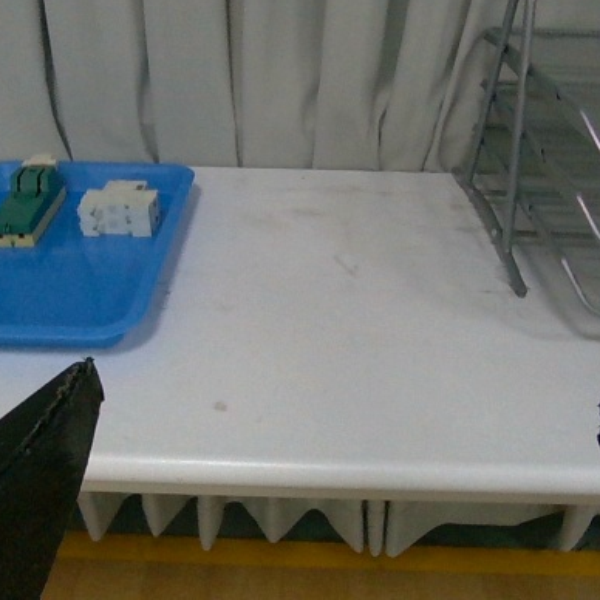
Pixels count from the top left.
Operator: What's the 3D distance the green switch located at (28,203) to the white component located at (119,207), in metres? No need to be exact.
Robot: Best guess: 0.10m.
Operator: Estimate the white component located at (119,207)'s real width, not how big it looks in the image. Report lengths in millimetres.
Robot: That'd be about 82mm.
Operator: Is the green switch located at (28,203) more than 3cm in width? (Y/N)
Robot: Y
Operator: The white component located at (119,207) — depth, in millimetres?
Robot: Close to 637mm.
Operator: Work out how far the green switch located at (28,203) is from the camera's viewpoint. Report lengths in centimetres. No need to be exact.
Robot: Approximately 65cm.
